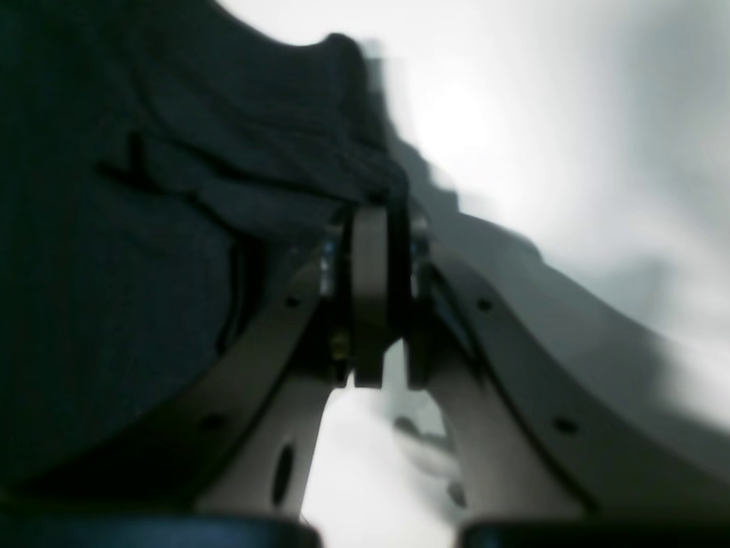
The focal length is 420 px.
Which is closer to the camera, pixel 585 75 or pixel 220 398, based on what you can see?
pixel 220 398

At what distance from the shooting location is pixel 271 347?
0.242 feet

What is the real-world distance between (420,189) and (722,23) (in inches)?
3.01

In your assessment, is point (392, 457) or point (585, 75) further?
point (392, 457)

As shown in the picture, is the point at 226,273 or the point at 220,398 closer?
the point at 220,398

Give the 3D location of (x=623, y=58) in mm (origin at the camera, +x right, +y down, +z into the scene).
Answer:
(58, -49, 91)

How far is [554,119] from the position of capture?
0.329 ft

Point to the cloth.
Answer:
(88, 229)

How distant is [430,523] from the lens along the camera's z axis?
143mm

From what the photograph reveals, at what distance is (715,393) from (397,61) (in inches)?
4.66

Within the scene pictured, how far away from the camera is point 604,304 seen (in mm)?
101

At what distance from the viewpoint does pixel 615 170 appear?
3.71 inches

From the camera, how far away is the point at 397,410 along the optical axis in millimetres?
144

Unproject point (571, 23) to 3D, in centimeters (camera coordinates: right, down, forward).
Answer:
(4.9, -5.9, 9.6)

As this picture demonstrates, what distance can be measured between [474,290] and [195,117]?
0.142m

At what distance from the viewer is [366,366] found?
10.0cm

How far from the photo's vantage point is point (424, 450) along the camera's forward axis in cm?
14.0
